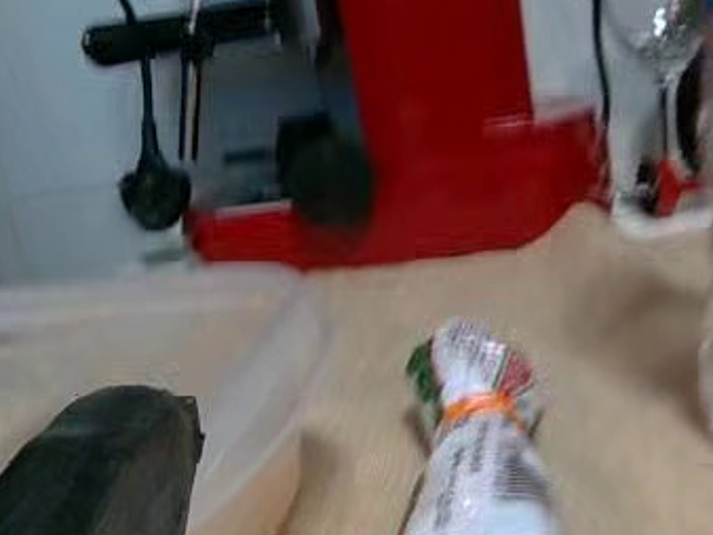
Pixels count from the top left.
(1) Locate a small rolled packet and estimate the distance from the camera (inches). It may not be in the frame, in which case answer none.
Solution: x=469, y=491, 7 inches
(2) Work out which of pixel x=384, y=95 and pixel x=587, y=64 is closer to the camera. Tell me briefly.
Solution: Pixel x=384, y=95 is nearer the lens.
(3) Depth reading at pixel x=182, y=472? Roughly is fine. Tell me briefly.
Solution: It's about 4 inches away.
